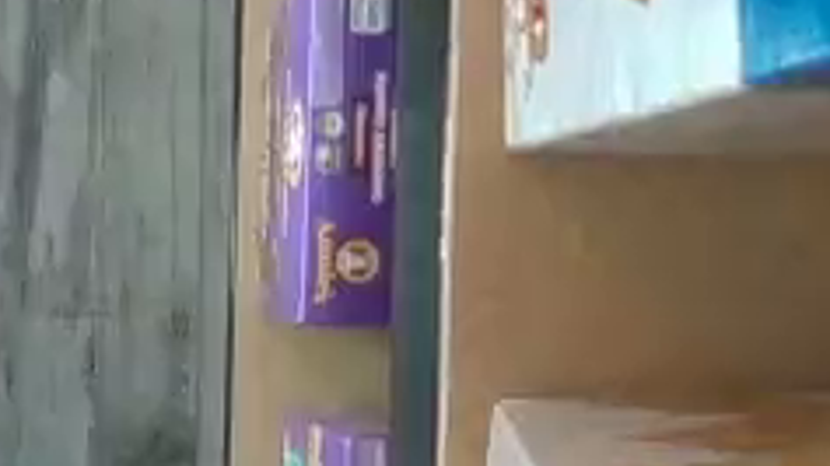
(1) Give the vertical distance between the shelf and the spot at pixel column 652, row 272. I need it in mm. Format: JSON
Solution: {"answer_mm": 0}
